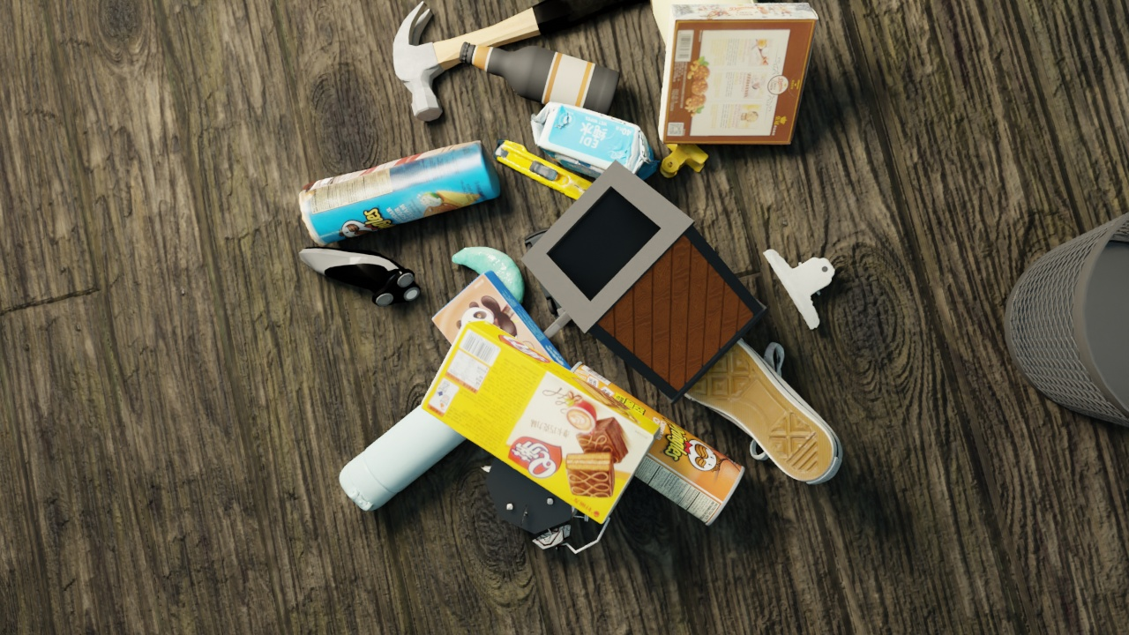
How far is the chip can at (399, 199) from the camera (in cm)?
96.4
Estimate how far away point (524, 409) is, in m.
0.823
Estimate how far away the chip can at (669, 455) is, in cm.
89.8
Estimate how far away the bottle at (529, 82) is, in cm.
92.6
